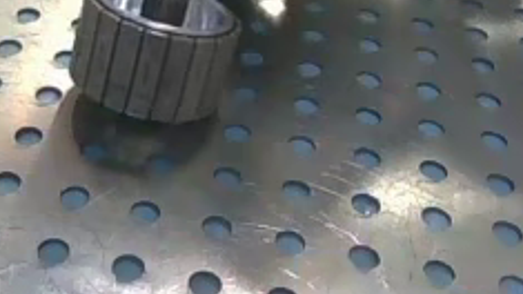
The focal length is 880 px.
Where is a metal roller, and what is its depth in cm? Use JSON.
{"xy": [154, 50], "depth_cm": 18.8}
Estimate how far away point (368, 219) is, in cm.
18.2
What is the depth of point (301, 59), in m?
0.225
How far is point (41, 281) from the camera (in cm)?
16.3
